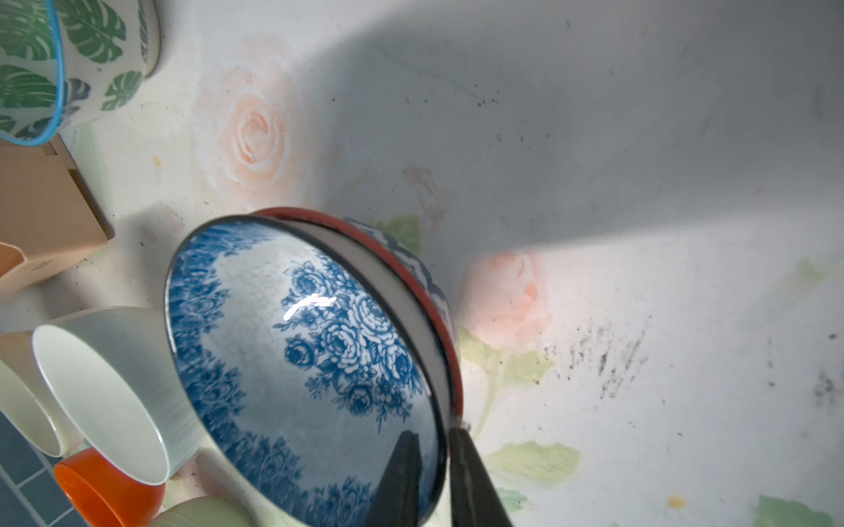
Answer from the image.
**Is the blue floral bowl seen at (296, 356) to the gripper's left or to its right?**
Left

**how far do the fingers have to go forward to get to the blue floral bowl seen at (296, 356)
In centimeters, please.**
4.7 cm

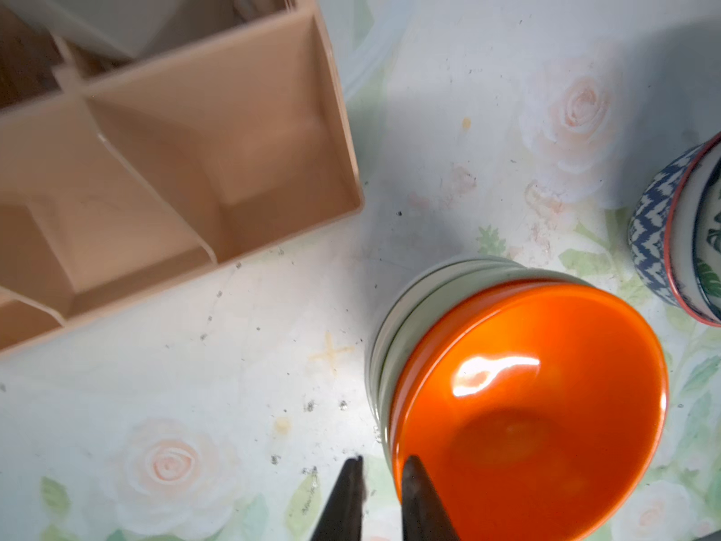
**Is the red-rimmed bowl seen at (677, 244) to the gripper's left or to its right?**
Right

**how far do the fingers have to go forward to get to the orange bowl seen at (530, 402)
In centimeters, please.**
4.2 cm

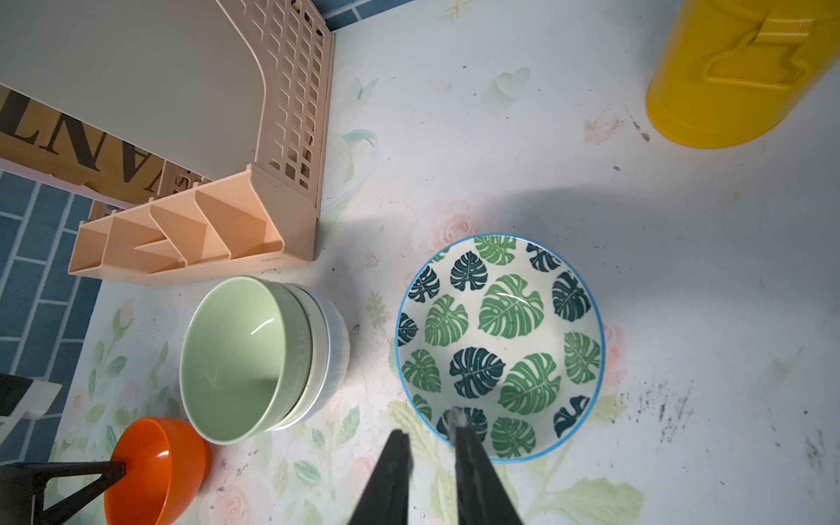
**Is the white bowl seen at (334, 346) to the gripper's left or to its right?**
Left

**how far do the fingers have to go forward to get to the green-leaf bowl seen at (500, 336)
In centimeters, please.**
11.7 cm

